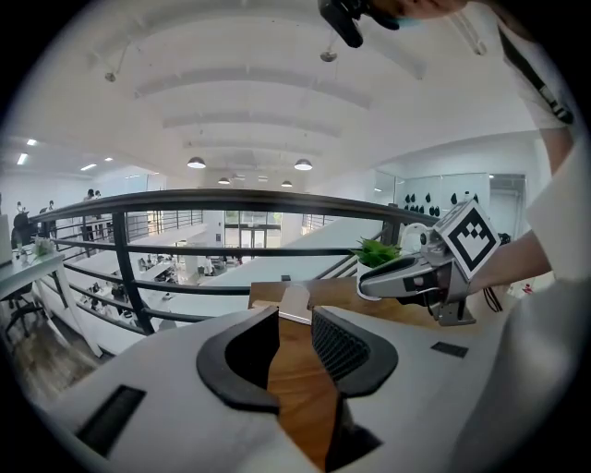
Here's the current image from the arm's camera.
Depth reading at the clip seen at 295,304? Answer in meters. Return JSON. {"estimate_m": 0.30}
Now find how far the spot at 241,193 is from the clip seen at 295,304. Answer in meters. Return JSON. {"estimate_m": 0.40}
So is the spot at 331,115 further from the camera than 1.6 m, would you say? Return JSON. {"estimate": true}
